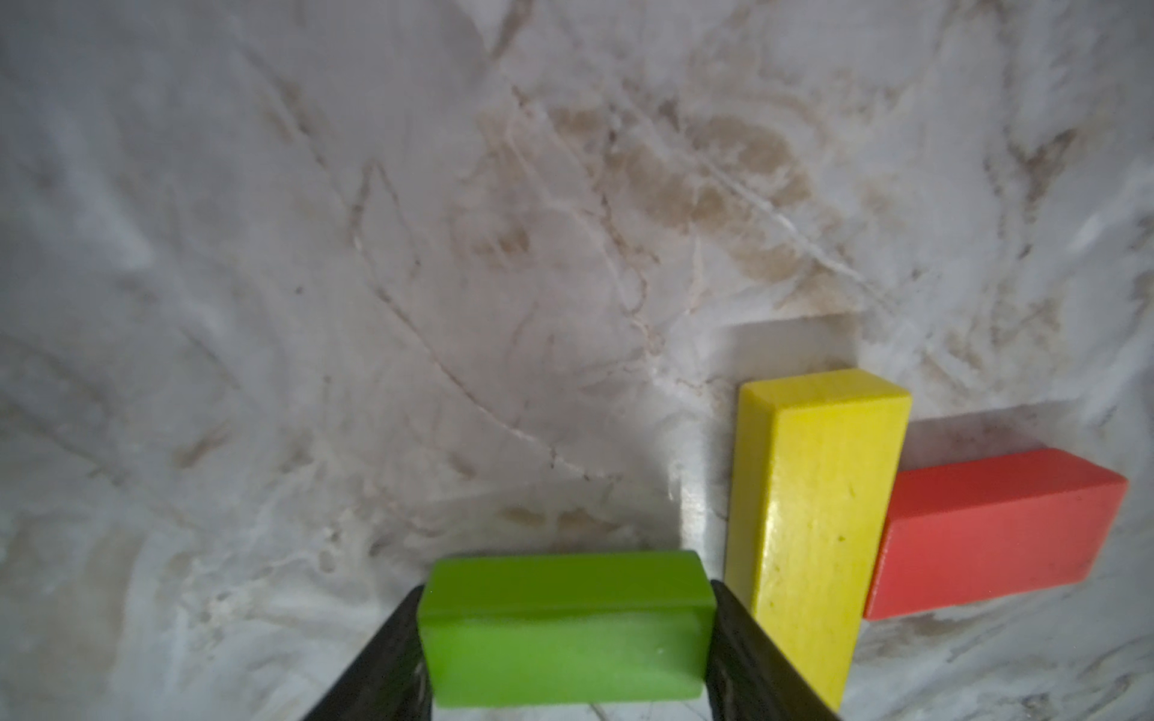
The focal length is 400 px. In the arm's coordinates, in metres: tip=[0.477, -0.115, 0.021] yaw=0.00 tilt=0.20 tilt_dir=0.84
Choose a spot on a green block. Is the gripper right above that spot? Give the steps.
Green block: pixel (538, 629)
Where the gripper would land: (569, 602)
Gap right in the image ≈ -0.008 m
Gap up in the image ≈ 0.008 m (measured parallel to the ground, though from here the point appears below the landing spot)
Image right, in the arm's axes = (cos(yaw), sin(yaw)) = (cos(0.00), sin(0.00)) = (1.000, 0.000)
Image up, in the arm's axes = (-sin(yaw), cos(yaw)) = (0.000, 1.000)
Move = gap right × image right + gap up × image up = -0.008 × (1.000, 0.000) + 0.008 × (0.000, 1.000) = (-0.008, 0.008) m
New position = tip + move = (0.477, -0.115) + (-0.008, 0.008) = (0.469, -0.107) m
Distance to move = √((-0.008)² + 0.008²) = 0.011 m
Lined up (within 0.02 m)? 0.011 < 0.02, so yes
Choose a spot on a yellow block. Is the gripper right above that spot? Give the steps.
Yellow block: pixel (823, 424)
Where the gripper would land: (569, 602)
Gap right in the image ≈ 0.047 m
Gap up in the image ≈ 0.045 m
Image right, in the arm's axes = (cos(yaw), sin(yaw)) = (cos(0.00), sin(0.00)) = (1.000, 0.000)
Image up, in the arm's axes = (-sin(yaw), cos(yaw)) = (0.000, 1.000)
Move = gap right × image right + gap up × image up = 0.047 × (1.000, 0.000) + 0.045 × (0.000, 1.000) = (0.047, 0.045) m
New position = tip + move = (0.477, -0.115) + (0.047, 0.045) = (0.524, -0.070) m
Distance to move = √(0.047² + 0.045²) = 0.065 m
Lined up (within 0.02 m)? 0.065 ≥ 0.02, so no
